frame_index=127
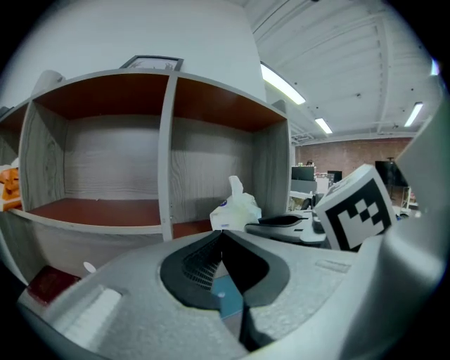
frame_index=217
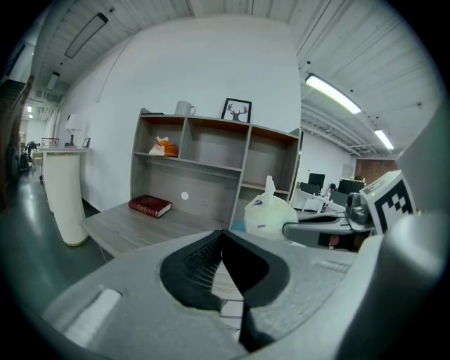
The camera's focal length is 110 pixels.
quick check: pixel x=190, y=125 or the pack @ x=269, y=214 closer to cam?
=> pack @ x=269, y=214
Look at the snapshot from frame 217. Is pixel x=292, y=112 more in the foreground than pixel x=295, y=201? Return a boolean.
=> True
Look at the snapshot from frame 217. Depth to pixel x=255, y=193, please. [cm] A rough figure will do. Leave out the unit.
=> 61
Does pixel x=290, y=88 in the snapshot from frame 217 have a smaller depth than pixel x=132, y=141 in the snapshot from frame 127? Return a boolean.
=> False
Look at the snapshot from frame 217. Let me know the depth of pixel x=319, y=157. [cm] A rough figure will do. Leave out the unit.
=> 292
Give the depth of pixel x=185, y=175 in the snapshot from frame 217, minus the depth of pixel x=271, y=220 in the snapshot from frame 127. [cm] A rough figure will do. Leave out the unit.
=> 45
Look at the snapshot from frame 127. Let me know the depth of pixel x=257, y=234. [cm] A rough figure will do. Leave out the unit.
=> 14
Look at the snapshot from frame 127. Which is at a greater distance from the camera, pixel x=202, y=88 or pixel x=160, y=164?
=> pixel x=202, y=88
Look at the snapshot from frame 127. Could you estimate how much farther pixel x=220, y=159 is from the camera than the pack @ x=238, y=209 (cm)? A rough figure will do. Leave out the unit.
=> 10
